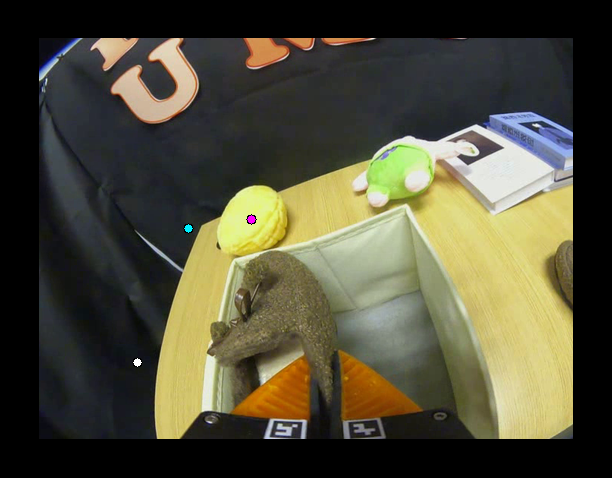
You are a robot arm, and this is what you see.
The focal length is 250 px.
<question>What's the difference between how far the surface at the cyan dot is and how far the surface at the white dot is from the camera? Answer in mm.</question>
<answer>292 mm.</answer>
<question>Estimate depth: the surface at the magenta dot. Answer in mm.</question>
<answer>469 mm.</answer>
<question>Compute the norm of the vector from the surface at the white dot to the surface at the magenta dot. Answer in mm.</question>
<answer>713 mm.</answer>
